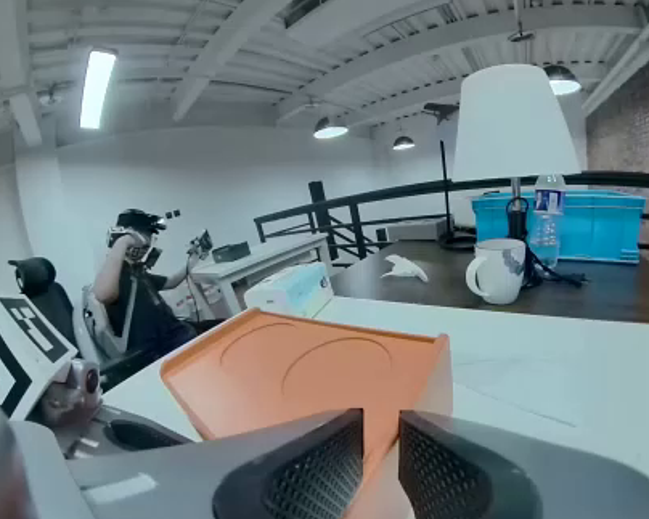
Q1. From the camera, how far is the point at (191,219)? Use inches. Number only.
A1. 142.9

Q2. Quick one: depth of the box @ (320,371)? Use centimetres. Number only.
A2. 17.2

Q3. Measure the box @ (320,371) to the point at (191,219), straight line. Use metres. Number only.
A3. 4.059

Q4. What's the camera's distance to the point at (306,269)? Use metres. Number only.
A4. 0.449

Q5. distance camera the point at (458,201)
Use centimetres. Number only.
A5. 86.7

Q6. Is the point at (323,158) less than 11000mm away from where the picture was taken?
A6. Yep

